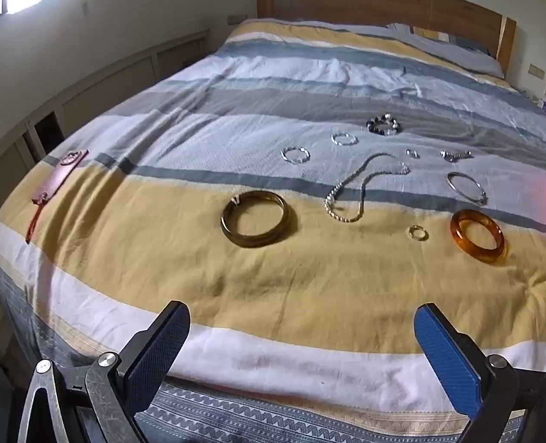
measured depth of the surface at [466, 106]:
0.562 metres.
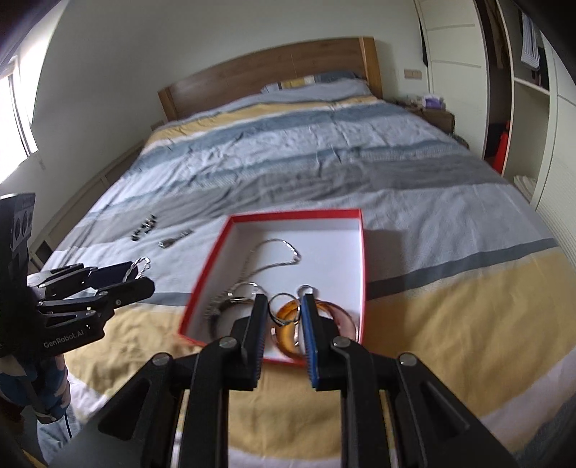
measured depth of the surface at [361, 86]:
1.140 metres.
